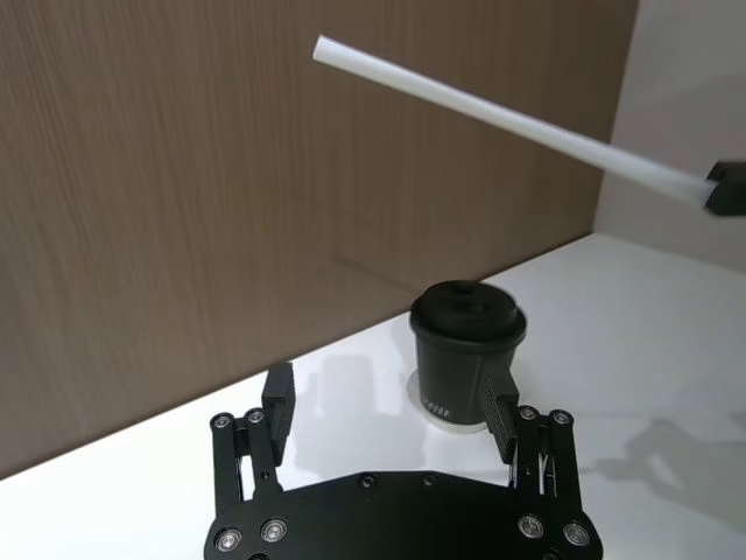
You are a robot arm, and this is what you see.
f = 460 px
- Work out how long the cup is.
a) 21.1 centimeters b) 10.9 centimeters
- b
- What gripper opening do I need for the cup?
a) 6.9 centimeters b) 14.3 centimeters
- a
